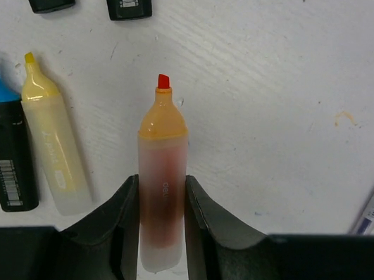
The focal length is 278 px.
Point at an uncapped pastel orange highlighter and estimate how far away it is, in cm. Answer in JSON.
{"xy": [163, 165], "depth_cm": 12.3}
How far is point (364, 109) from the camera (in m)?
0.181
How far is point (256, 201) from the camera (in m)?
0.197
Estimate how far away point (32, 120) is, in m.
0.162
